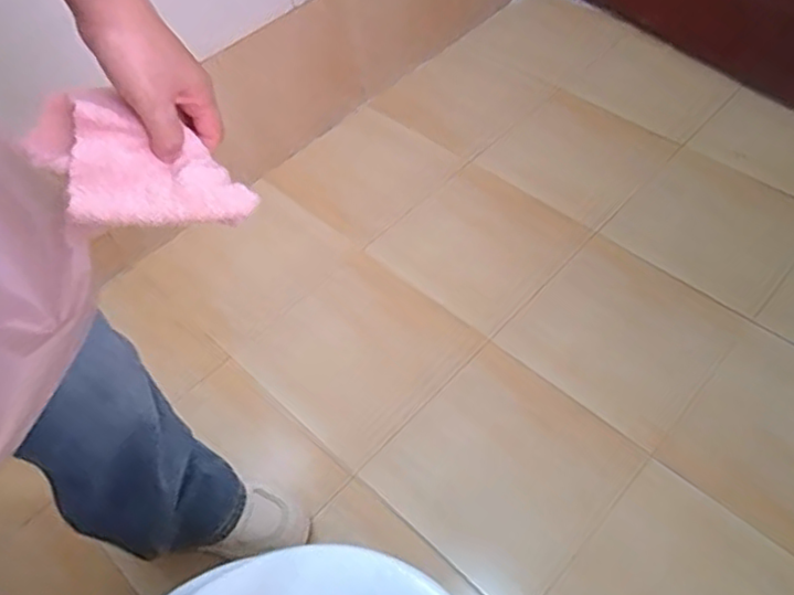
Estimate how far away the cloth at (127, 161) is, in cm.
45.7
